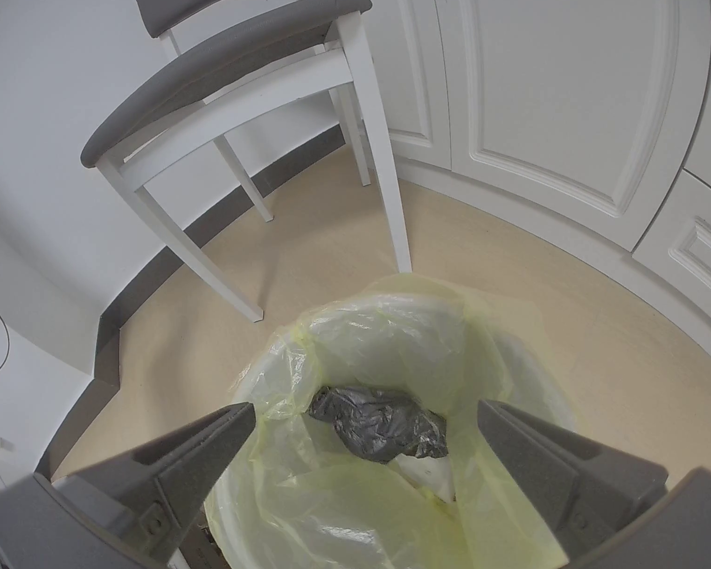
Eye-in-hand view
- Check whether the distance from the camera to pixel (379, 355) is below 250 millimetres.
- Yes.
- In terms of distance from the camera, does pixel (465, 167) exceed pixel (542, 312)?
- Yes.
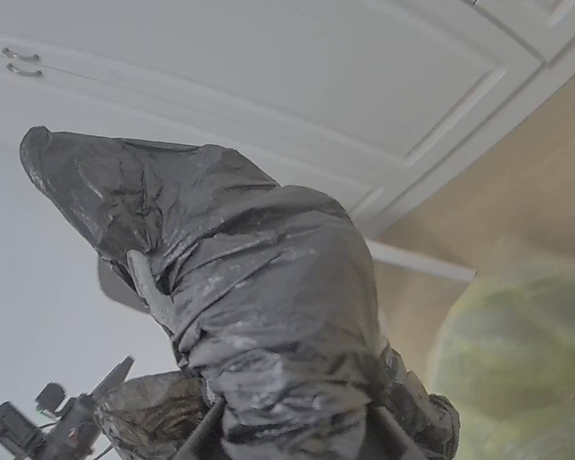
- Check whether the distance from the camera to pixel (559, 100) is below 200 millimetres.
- No.
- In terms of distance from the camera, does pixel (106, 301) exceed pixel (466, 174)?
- Yes.
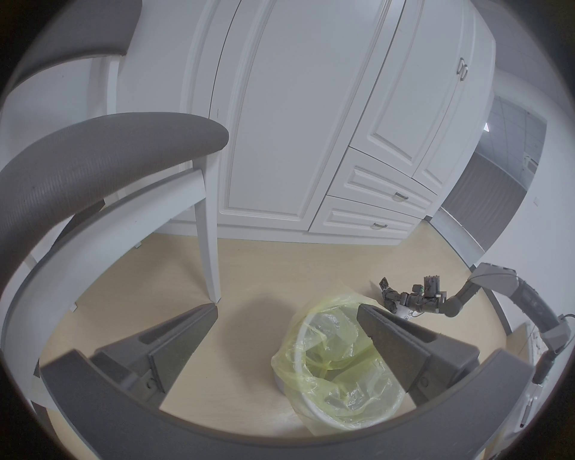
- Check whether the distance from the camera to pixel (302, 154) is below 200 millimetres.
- No.
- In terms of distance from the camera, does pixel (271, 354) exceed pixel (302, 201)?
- No.
